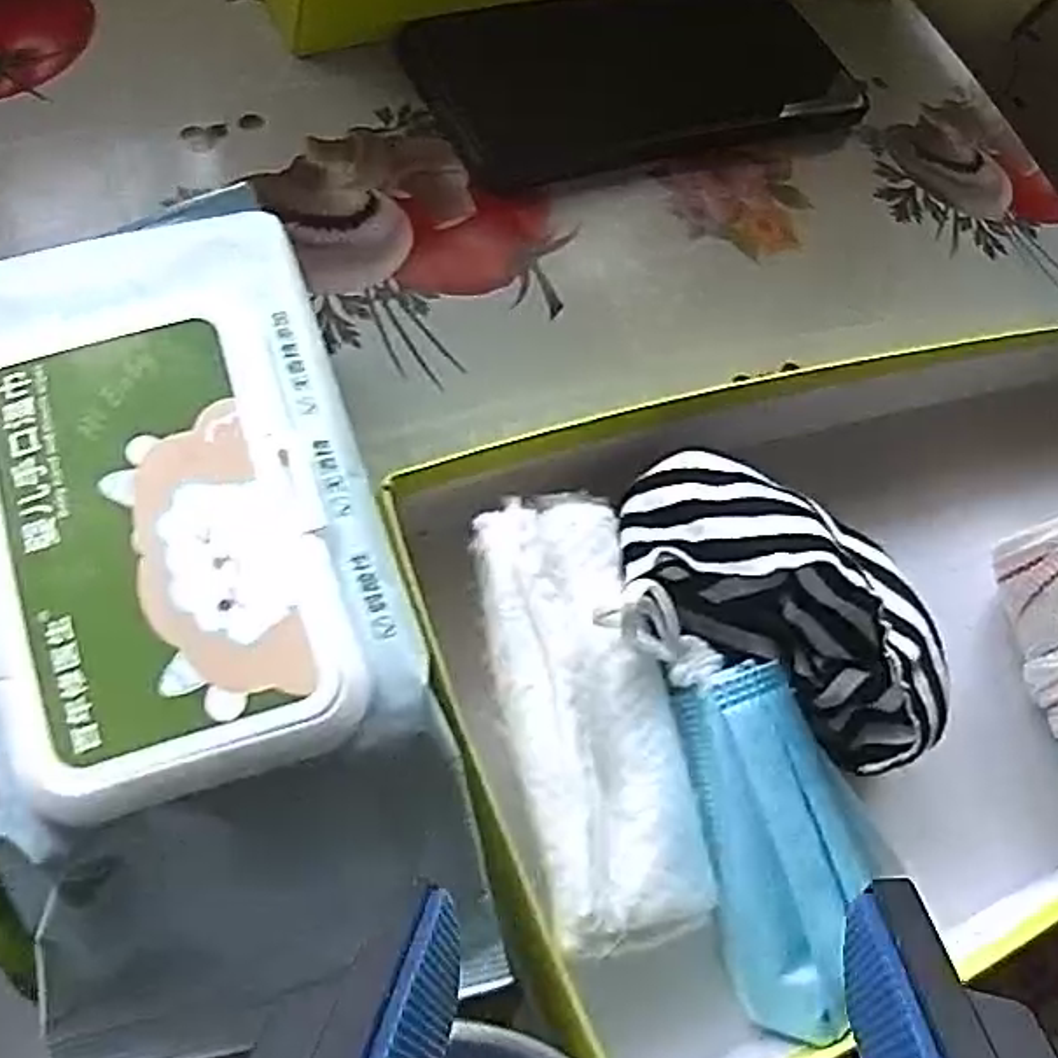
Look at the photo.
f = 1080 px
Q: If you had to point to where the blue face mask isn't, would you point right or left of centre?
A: left
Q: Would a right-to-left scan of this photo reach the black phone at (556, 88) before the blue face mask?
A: no
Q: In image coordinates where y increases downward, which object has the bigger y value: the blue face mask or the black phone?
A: the blue face mask
